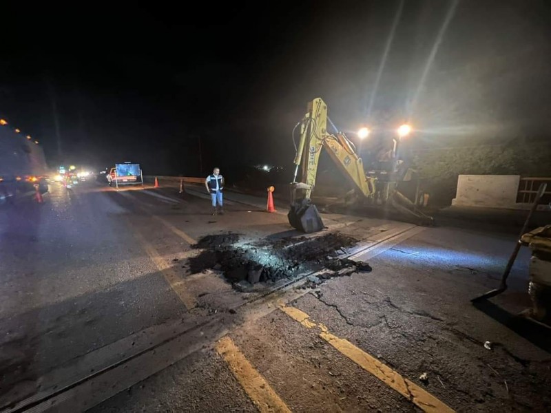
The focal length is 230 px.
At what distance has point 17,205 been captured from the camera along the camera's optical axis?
11945mm

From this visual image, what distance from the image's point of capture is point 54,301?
3426mm

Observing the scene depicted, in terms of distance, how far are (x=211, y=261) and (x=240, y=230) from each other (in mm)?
2535

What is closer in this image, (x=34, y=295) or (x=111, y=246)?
(x=34, y=295)

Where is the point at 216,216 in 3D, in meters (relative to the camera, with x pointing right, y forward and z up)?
(-2.36, 9.35, -0.40)

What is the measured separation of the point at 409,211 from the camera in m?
8.44

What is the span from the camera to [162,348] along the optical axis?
99.9 inches

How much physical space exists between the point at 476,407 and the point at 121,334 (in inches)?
140

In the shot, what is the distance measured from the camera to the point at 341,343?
2586 millimetres

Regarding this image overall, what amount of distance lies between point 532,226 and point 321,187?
12263 millimetres

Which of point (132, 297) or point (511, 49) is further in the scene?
point (511, 49)

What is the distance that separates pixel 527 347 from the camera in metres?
2.52

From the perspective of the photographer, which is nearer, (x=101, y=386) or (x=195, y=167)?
(x=101, y=386)

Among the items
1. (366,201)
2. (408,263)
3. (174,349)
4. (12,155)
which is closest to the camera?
(174,349)

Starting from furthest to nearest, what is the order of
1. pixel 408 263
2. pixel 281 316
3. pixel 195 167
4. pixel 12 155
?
pixel 195 167, pixel 12 155, pixel 408 263, pixel 281 316

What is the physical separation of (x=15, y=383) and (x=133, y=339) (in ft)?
3.03

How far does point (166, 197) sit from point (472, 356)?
52.7 ft

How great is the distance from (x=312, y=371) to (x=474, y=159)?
18393mm

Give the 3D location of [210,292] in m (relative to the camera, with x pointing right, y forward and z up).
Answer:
(-1.02, 3.67, -1.35)

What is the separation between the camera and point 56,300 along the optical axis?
346 centimetres

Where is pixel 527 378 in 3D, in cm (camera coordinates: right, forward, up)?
(233, 215, -159)

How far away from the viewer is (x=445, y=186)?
15.0 meters

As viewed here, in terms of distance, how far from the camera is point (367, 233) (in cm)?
702
